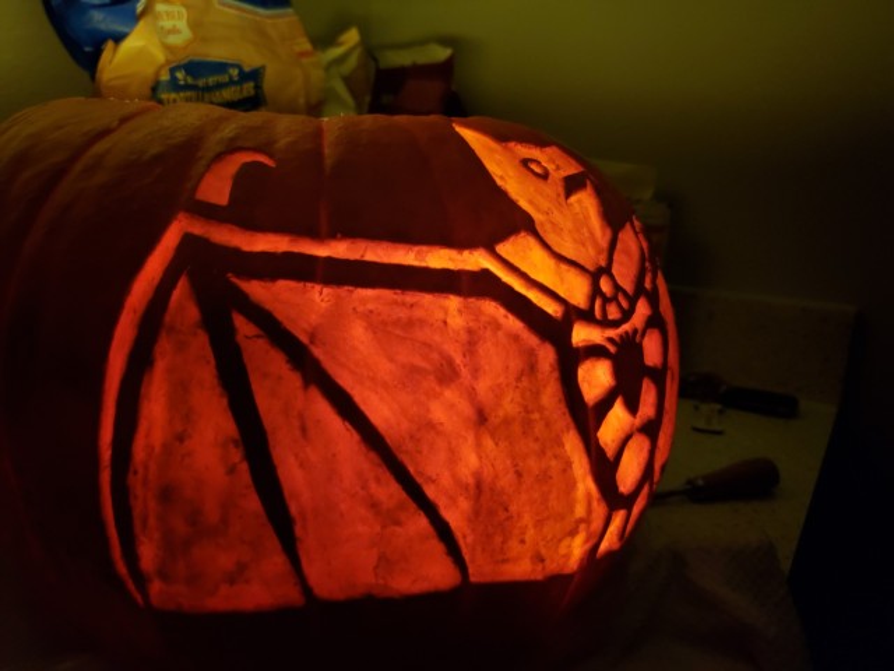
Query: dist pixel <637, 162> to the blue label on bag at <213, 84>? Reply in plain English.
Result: 41.4 centimeters
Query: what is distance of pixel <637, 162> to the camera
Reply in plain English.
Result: Maybe 126.4 centimeters.
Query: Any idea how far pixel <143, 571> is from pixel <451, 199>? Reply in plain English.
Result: 28.5 centimeters or so.
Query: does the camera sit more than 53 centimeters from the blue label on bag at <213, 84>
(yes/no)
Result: yes
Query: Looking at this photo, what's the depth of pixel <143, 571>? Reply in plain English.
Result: Looks like 76.9 centimeters.
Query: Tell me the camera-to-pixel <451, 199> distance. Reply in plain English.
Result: It's roughly 78.5 centimeters from the lens.
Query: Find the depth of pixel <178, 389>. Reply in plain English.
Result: It's 74.6 centimeters away.
